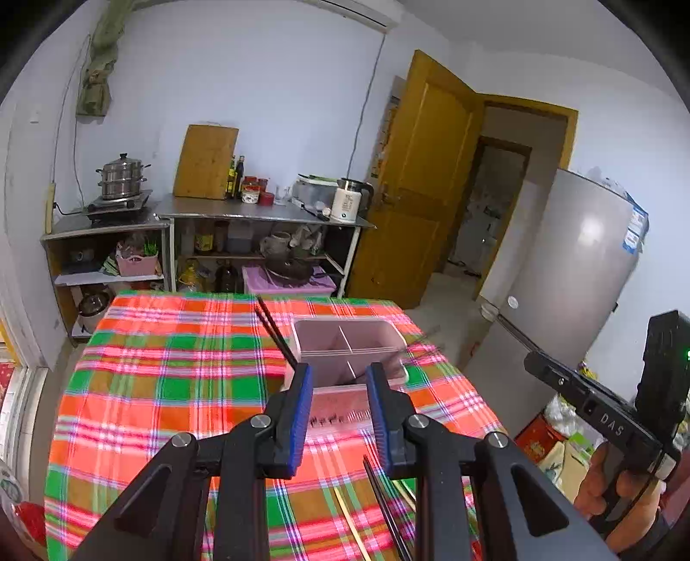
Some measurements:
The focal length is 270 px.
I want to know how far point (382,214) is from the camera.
162.1 centimetres

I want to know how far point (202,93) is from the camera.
100.4 centimetres

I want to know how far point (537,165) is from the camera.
200.1 centimetres

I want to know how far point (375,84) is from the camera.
138.9 centimetres

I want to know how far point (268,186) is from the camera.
153.0 centimetres

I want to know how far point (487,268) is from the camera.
282.8 centimetres

